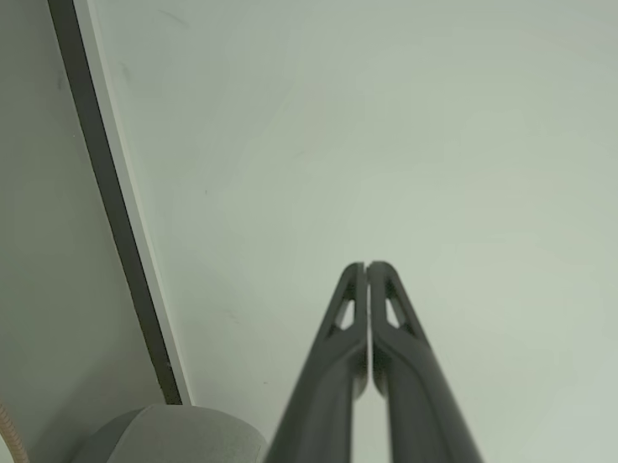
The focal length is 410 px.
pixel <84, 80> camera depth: 27.6 inches
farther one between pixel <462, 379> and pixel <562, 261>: Pixel <462, 379>
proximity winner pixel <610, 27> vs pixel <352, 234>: Pixel <610, 27>
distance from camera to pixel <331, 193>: 28.9 inches
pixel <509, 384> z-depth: 34.5 inches
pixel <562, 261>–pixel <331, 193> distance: 18.0 inches
